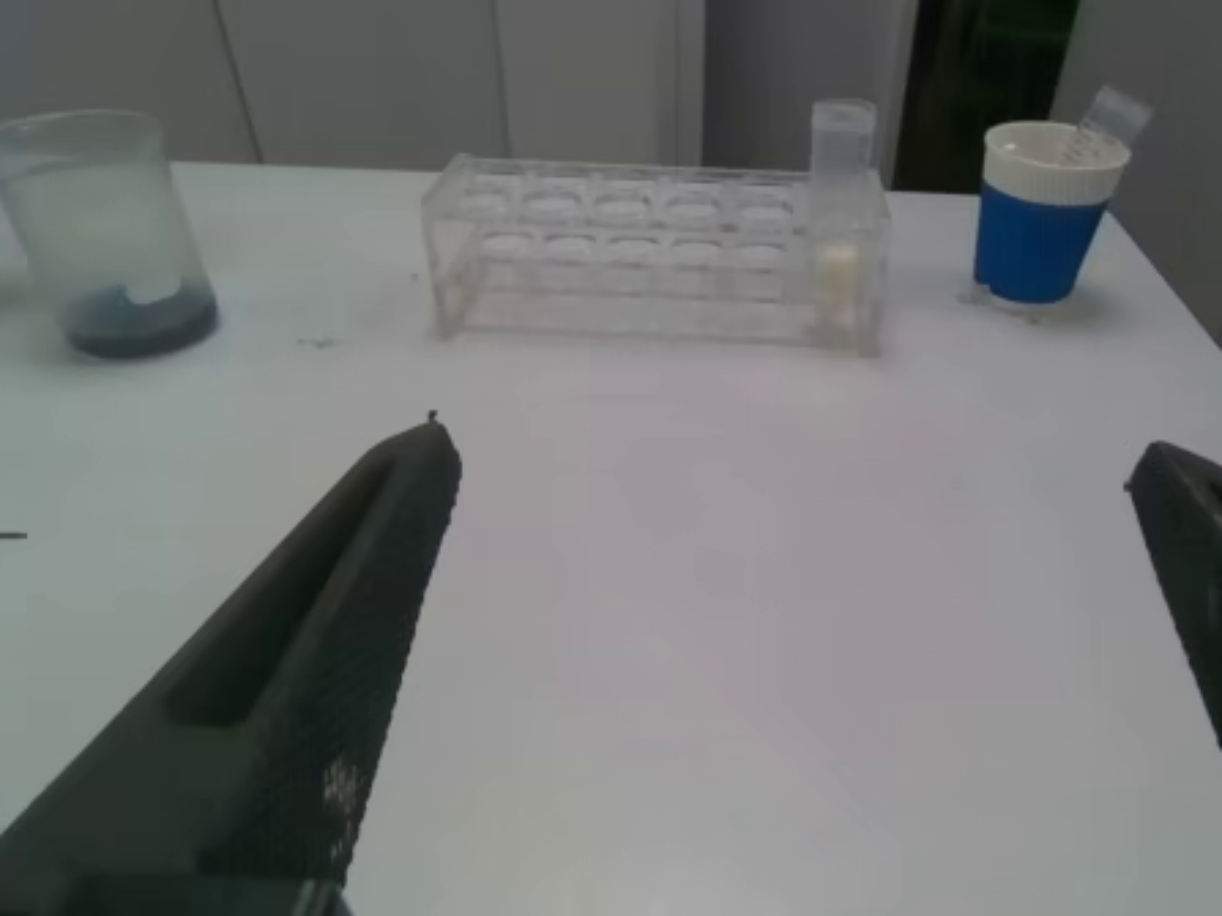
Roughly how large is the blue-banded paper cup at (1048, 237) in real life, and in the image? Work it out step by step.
Real size ≈ 10.1 cm
Edge pixels: (1043, 301), (1058, 124)
Size in pixels = √((1058 - 1043)² + (301 - 124)²) = 178 px
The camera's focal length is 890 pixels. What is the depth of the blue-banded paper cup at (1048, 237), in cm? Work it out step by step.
Distance from the camera = focal length × real size / size in pixels = 890 × 10.1 / 178 = 50.5 cm
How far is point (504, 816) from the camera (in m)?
0.267
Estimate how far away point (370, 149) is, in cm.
137.1
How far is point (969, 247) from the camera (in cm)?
58.9
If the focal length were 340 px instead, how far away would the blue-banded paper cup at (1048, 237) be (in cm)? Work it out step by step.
Distance from the camera = focal length × real size / size in pixels = 340 × 10.1 / 178 = 19.3 cm
